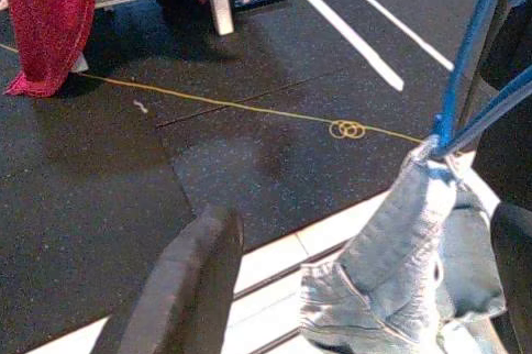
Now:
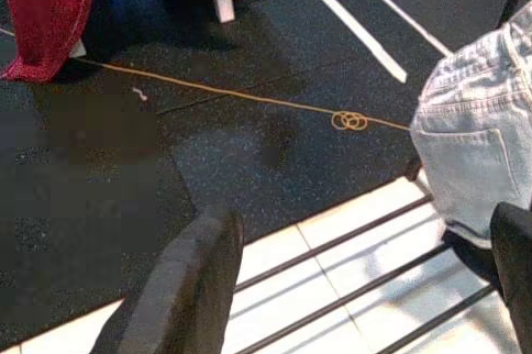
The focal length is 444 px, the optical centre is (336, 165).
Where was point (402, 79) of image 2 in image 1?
[399, 88]
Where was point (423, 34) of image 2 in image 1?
[420, 43]
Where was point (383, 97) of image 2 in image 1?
[380, 105]
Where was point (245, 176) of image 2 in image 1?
[244, 185]
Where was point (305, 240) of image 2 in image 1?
[304, 248]
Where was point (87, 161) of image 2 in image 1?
[88, 173]
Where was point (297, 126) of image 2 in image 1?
[295, 136]
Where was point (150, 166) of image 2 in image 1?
[150, 177]
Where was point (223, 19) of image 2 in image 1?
[222, 32]
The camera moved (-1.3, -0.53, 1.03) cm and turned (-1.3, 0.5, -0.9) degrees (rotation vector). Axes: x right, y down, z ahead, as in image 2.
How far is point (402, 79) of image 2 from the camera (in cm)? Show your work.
In image 1: (399, 88)
Lens distortion: small
Corrected for the turn = (399, 88) rotated by (1.3, -0.5, 0.9) degrees = (397, 79)
Parallax in x = 397 - 402 = -5 px, too small to triangulate
Depth ≈ 125.3 cm
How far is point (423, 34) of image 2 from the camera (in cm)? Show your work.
In image 1: (420, 43)
Lens distortion: small
Corrected for the turn = (420, 43) rotated by (1.3, -0.5, 0.9) degrees = (419, 34)
Parallax in x = 419 - 423 = -4 px, too small to triangulate
Depth ≈ 139.3 cm
